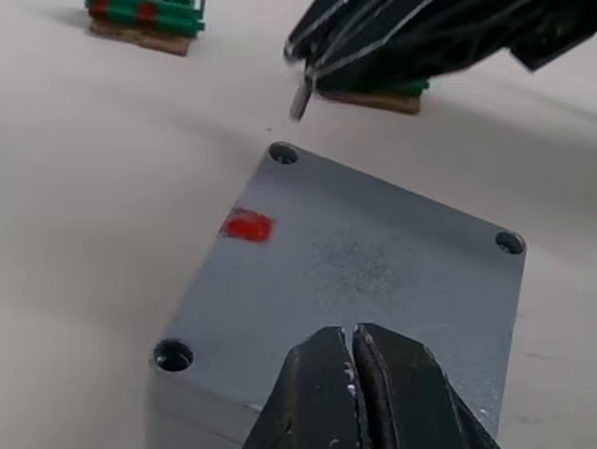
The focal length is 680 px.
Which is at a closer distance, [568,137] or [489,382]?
[489,382]

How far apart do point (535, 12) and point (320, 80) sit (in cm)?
5.4

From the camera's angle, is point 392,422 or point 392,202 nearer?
point 392,422

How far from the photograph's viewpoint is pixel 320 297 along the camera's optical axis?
0.16 m

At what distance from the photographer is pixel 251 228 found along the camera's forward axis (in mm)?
166

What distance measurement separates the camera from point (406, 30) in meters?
0.16

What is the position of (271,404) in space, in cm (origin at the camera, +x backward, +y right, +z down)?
(-7.5, -0.3, 2.0)

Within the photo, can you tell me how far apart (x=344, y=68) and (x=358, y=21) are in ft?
0.03

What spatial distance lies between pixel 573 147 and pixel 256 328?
0.23 m

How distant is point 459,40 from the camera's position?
16.4 cm

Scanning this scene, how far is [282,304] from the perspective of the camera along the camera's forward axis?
152mm

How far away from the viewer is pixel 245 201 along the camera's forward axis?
0.563 ft

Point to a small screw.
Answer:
(301, 95)

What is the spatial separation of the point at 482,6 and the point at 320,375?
114mm

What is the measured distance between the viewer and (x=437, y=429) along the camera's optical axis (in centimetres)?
6.7

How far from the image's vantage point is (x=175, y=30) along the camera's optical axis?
303 mm

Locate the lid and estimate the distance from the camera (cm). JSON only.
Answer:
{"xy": [354, 261], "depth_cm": 16.6}

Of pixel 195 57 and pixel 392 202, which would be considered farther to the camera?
pixel 195 57

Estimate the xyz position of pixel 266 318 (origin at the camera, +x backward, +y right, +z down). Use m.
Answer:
(-0.148, -0.007, 0.021)
